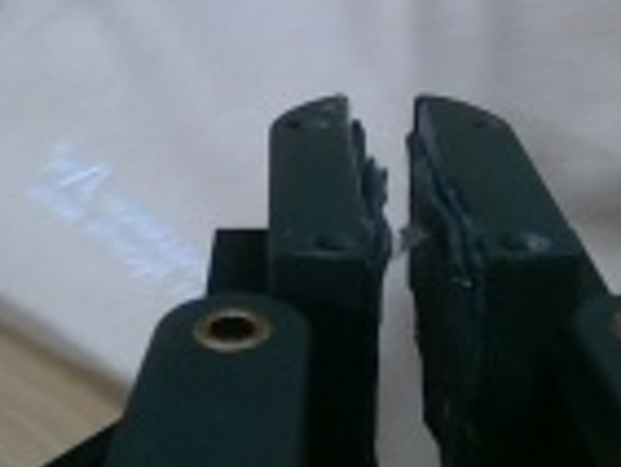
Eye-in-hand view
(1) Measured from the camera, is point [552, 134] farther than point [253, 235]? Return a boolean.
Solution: true
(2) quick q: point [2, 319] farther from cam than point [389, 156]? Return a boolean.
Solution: true
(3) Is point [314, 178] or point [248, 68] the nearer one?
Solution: point [314, 178]
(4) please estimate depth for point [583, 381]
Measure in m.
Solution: 0.070 m
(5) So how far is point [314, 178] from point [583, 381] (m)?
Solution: 0.029 m
